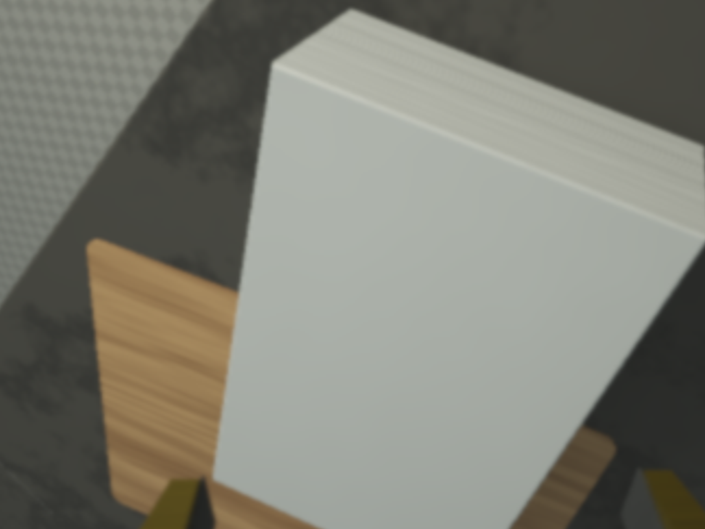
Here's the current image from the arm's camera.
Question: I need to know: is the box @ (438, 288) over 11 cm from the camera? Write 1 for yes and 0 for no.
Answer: 1

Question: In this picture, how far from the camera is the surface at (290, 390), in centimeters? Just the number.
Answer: 27

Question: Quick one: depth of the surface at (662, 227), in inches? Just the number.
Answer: 7

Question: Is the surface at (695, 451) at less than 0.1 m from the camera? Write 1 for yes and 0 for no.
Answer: 0

